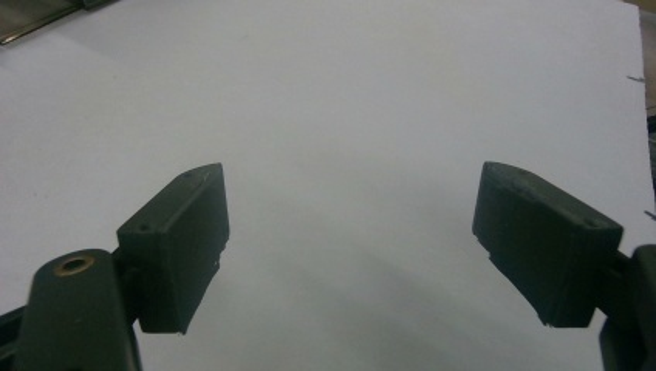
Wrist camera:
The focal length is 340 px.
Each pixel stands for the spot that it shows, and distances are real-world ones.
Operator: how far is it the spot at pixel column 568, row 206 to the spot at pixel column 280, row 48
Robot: 7.5 inches.
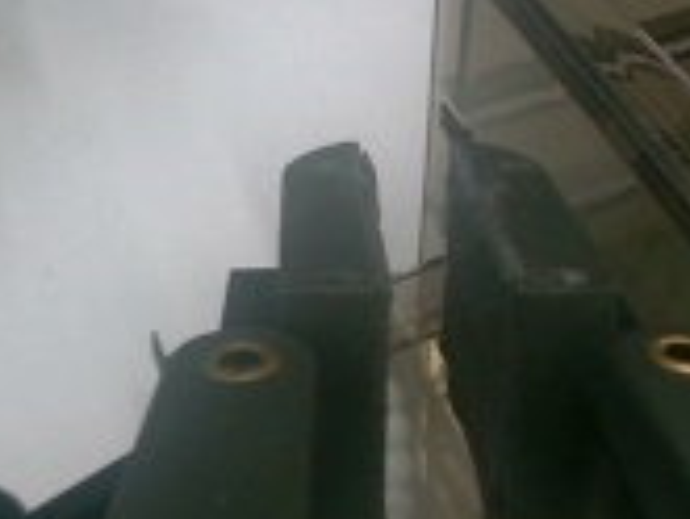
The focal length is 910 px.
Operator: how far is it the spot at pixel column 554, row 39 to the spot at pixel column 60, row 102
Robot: 7.0 inches.
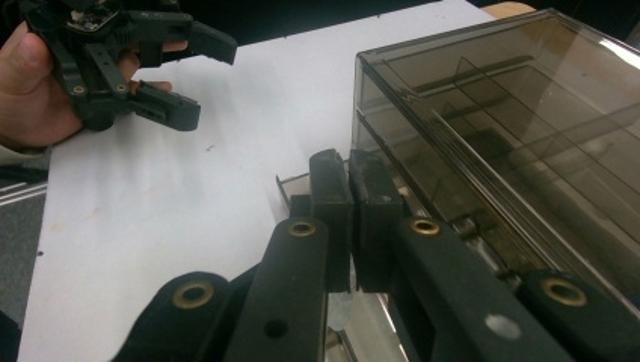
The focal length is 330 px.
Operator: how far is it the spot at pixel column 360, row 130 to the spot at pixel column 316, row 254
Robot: 5.9 inches.
